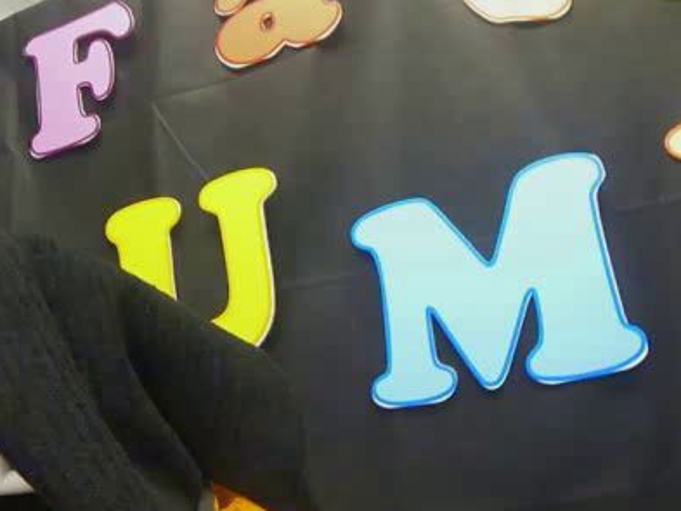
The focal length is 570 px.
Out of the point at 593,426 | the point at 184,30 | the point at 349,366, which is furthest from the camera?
the point at 184,30

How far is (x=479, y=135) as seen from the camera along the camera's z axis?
0.697 metres

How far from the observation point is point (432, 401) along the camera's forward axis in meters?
0.654

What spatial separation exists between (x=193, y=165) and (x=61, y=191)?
265mm

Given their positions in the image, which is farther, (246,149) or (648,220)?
(246,149)

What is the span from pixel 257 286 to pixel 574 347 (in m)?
0.423

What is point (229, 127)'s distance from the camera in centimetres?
80.6

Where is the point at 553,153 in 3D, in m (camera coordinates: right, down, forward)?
(0.278, -0.141, 0.663)

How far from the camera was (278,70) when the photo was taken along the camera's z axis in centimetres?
80.1

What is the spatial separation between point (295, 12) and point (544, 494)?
849mm

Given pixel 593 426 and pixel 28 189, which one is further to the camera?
pixel 28 189

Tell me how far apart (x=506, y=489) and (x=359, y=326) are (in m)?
0.303

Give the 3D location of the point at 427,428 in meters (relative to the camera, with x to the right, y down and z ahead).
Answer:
(0.115, 0.236, 0.648)

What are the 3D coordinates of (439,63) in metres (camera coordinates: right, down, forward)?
(0.151, -0.298, 0.731)

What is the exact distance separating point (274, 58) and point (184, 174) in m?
0.250

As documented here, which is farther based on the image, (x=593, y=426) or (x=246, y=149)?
(x=246, y=149)

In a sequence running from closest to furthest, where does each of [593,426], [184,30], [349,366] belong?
[593,426] < [349,366] < [184,30]

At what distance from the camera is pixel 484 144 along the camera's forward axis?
694 mm

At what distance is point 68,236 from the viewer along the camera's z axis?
2.779 feet

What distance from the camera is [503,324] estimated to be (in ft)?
2.115

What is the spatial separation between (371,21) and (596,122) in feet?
1.206

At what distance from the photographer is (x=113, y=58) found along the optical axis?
0.880 m

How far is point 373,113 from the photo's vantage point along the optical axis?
745 millimetres
